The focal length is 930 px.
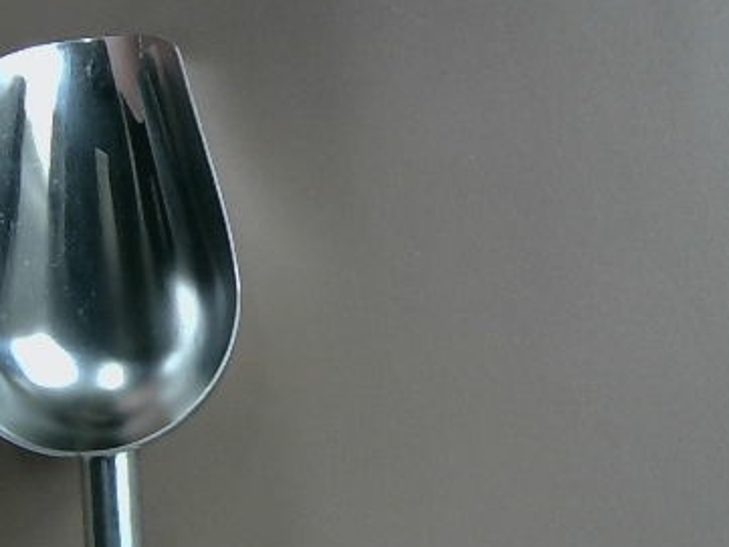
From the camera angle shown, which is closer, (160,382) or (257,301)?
(160,382)

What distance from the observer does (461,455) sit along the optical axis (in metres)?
0.333

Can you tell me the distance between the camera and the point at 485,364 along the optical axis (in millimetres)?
332

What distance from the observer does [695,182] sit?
0.327m

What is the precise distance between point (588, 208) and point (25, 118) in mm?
197

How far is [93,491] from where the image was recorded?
30.0cm

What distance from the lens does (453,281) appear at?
1.088 ft

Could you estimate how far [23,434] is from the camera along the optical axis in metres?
0.296

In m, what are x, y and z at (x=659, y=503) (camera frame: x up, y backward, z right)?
(-0.082, -0.330, 0.105)

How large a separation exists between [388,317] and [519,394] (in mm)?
54

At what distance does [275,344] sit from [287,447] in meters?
0.037

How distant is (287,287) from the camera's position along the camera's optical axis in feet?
1.097

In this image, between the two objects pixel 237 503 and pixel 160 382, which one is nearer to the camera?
pixel 160 382

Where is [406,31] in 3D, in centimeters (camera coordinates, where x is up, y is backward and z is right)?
(8.6, -33.1, 1.5)

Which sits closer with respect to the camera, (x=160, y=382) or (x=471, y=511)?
(x=160, y=382)

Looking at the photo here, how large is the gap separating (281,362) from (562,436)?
0.340 ft

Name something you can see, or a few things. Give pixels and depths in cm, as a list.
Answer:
- scoop (89, 247): 31.8 cm

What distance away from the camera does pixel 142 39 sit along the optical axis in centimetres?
32.6
